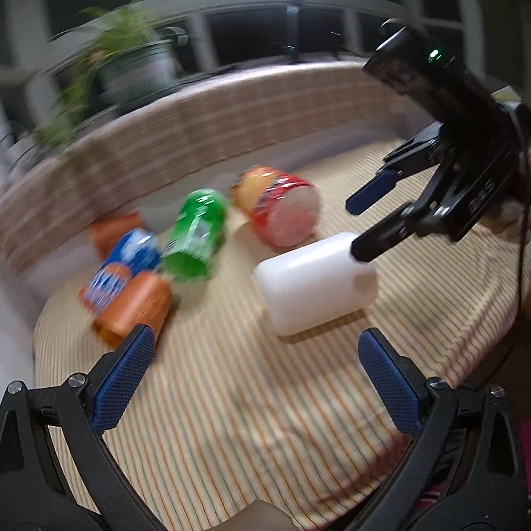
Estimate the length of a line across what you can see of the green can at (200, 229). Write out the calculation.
Actual size ≈ 13.2 cm
Edges: (179, 281), (216, 191)
Apparent size = √((216 - 179)² + (281 - 191)²) = 97 px
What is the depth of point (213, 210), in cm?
32.6
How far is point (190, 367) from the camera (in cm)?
23.0
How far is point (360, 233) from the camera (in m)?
0.313
